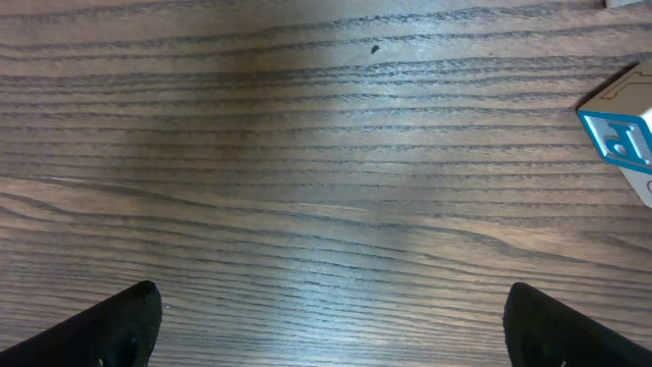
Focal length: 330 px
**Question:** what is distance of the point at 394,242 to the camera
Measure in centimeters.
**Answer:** 15.1 centimetres

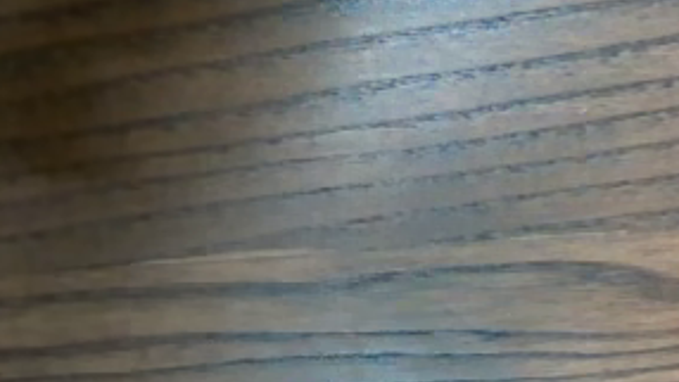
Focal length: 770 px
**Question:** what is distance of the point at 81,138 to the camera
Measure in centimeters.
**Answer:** 13.5 centimetres

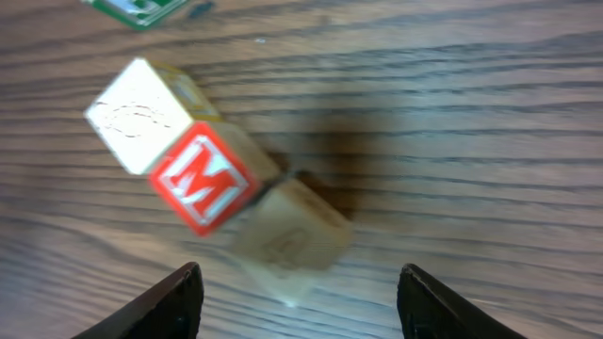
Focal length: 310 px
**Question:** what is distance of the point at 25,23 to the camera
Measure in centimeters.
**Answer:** 14.5 centimetres

